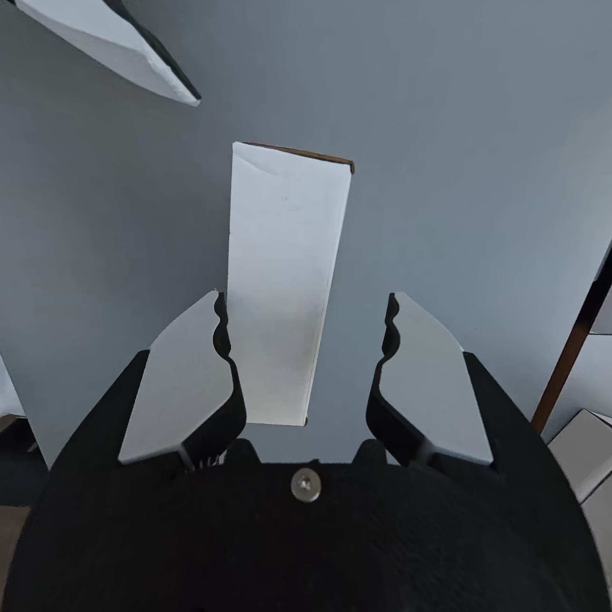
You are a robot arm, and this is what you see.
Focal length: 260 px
The surface at (26, 73) sits 7.1 in from the camera.
The surface at (75, 22) sits 3.3 in from the camera.
The surface at (239, 323) sits 5.5 in from the camera.
The surface at (423, 11) sits 7.0 in from the camera.
The surface at (163, 252) sits 8.9 in from the camera.
The surface at (142, 263) sits 9.0 in from the camera.
